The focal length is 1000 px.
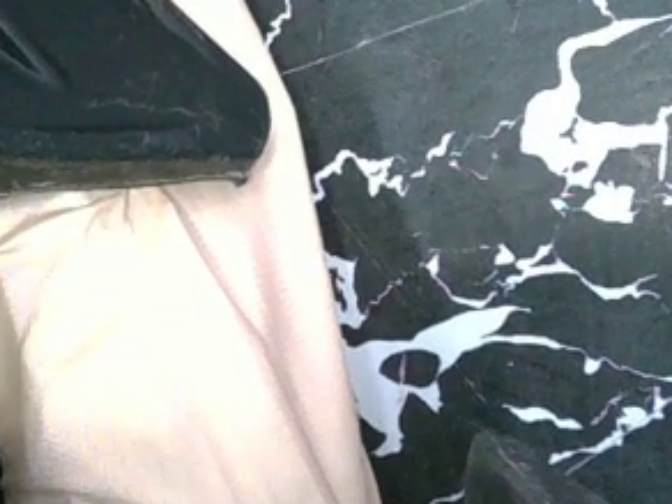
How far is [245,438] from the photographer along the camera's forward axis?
12.2 cm

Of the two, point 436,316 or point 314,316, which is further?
point 436,316

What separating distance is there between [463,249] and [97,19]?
7.1 centimetres

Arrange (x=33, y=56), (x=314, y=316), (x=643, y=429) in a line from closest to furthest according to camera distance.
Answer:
(x=33, y=56), (x=314, y=316), (x=643, y=429)

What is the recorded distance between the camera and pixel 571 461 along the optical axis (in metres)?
0.161

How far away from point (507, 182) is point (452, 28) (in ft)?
0.089

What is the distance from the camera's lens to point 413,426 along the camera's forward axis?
168 millimetres

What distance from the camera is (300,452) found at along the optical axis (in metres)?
0.125

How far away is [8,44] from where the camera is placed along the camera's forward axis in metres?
0.114

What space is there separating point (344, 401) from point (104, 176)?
0.044 m

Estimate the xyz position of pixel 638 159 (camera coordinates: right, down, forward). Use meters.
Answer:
(0.047, -0.014, 0.161)

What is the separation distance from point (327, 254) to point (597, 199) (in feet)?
0.147

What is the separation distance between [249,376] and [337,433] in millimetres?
16

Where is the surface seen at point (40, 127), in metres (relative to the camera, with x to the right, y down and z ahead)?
(-0.033, -0.014, 0.112)

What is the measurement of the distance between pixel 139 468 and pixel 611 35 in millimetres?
100

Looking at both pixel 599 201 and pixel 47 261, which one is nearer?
pixel 47 261

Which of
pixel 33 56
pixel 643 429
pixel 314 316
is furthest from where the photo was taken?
pixel 643 429

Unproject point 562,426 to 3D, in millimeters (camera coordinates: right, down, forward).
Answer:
(37, 29, 162)

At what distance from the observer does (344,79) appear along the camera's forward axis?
0.565ft

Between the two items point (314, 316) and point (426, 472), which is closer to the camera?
point (314, 316)

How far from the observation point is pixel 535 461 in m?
0.126

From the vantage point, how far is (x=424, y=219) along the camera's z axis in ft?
0.552

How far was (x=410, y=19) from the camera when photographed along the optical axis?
0.170 metres
